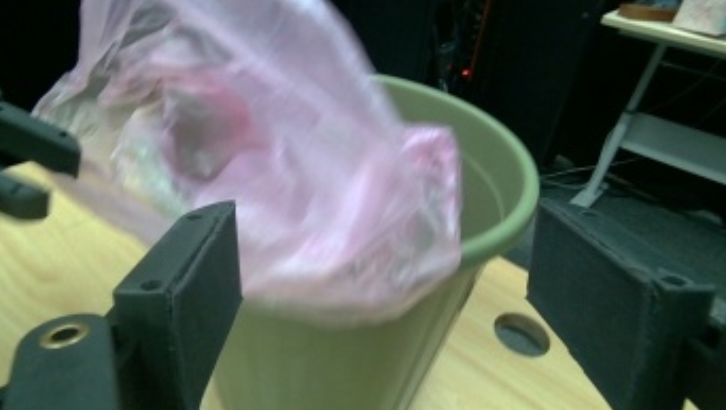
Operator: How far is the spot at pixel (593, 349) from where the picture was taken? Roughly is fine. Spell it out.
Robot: eight centimetres
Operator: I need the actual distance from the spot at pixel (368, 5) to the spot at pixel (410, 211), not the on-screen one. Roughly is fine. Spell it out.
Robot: one hundred forty-eight centimetres
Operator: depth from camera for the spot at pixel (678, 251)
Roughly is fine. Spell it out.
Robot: one hundred sixty-eight centimetres
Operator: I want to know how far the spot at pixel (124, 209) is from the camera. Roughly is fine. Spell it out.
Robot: twenty centimetres
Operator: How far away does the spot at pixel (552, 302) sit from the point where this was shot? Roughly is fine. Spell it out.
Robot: ten centimetres
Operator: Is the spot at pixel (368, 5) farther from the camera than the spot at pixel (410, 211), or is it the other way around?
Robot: the spot at pixel (368, 5)
